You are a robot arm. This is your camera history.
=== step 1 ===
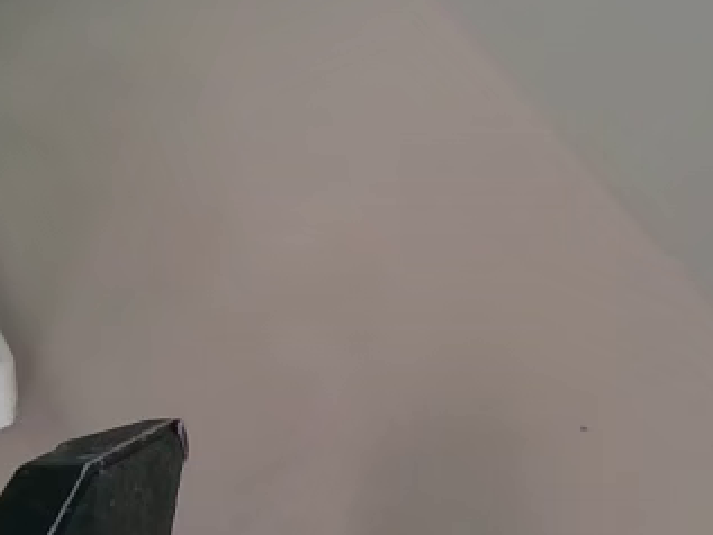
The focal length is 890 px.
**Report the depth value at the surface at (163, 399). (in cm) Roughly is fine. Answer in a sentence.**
By my estimate, the surface at (163, 399) is 25 cm from the camera.

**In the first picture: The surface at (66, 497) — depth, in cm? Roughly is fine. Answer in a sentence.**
Measured from the camera, the surface at (66, 497) is 7 cm away.

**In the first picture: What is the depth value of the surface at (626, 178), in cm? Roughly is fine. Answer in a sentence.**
The surface at (626, 178) is at a depth of 39 cm.

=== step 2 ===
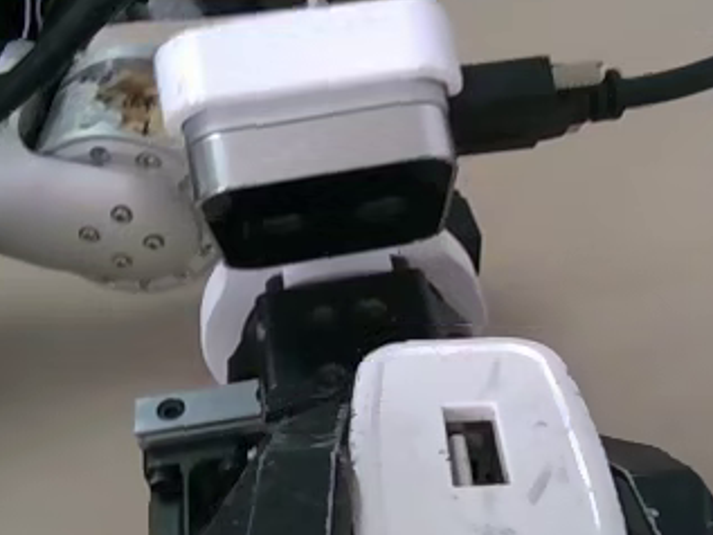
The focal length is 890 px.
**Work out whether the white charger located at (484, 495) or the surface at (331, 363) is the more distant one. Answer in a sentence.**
Between the white charger located at (484, 495) and the surface at (331, 363), the object deeper in the scene is the surface at (331, 363).

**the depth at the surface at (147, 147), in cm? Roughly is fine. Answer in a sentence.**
In camera coordinates, the surface at (147, 147) has a depth of 25 cm.

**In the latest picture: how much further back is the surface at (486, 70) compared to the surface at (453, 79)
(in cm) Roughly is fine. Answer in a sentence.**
The offset in depth of the surface at (486, 70) relative to the surface at (453, 79) is 2 cm.

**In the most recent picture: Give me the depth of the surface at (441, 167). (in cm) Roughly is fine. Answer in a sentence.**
The camera is separated from the surface at (441, 167) by 14 cm.

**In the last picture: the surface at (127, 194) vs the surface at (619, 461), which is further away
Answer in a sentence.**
Between the surface at (127, 194) and the surface at (619, 461), the greater distance from the camera belongs to the surface at (127, 194).

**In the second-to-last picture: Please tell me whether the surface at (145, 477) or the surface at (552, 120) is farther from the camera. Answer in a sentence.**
Measured from the camera, the farther of the surface at (145, 477) and the surface at (552, 120) is the surface at (552, 120).

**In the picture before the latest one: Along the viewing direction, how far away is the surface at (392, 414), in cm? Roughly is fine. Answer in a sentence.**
The distance from the camera to the surface at (392, 414) is 27 cm.

